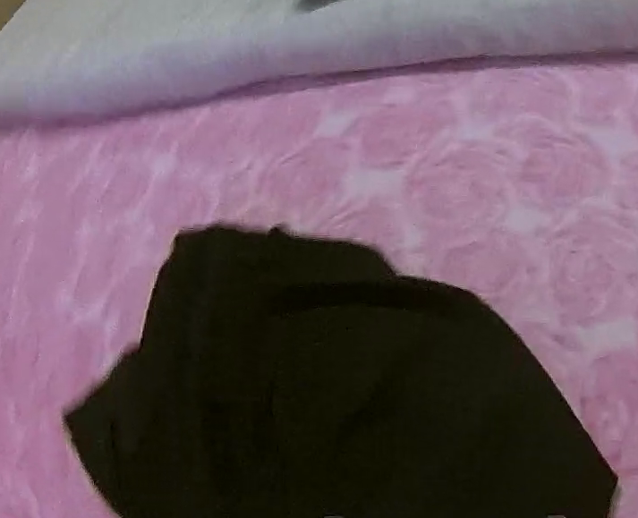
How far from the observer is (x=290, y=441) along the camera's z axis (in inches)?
22.81

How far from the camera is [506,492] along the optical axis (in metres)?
0.490

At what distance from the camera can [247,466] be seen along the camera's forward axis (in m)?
0.585

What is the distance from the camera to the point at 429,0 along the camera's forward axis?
814 millimetres

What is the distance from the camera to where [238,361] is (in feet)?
2.107

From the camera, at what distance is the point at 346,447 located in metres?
0.557
